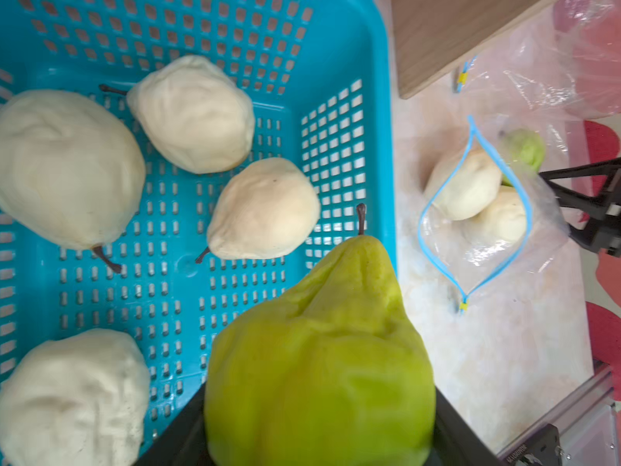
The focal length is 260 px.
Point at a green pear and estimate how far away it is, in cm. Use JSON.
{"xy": [320, 363], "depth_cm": 6.2}
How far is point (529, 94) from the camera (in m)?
0.43
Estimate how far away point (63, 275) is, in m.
0.19
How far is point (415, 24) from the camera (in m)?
0.29
